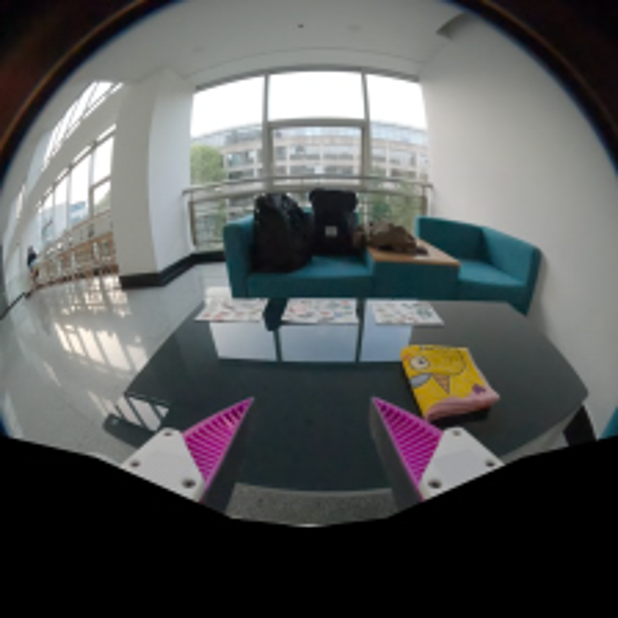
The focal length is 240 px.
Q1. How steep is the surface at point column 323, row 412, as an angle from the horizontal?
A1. roughly 0 deg

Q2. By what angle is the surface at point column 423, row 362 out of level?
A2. roughly 6 deg

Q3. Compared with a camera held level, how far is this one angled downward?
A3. roughly 27 deg

